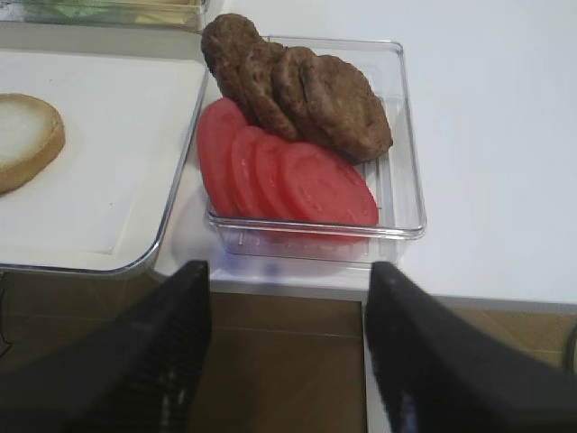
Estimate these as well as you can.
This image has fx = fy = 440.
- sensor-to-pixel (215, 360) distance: 1052 mm
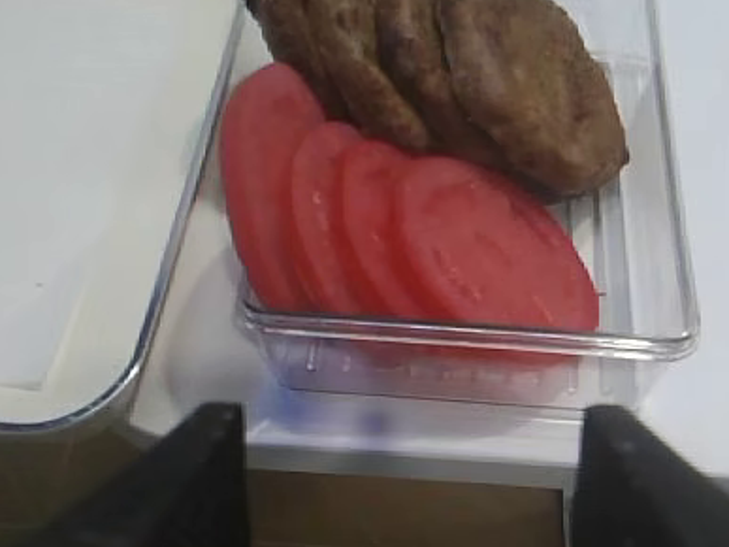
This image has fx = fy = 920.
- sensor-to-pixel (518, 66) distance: 324 mm
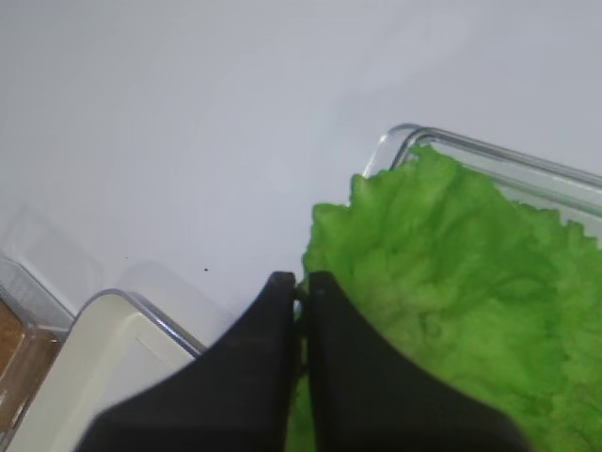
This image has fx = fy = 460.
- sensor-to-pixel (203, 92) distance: 325 mm
